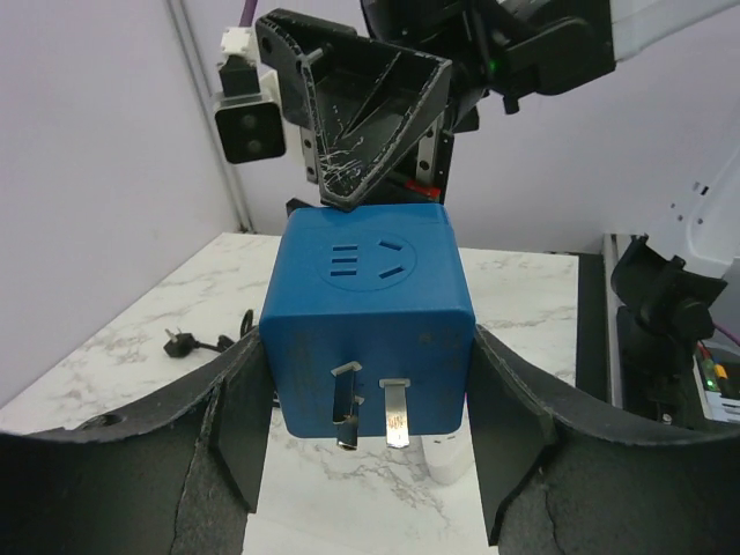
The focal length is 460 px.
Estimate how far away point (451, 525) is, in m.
0.395
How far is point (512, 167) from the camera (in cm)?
75.2
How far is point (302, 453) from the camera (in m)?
0.476
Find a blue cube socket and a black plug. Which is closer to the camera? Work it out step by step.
Blue cube socket: pixel (368, 289), depth ~ 12.9 cm
Black plug: pixel (180, 343), depth ~ 63.0 cm
Comparison: 12.9 < 63.0
Closer to the camera: blue cube socket
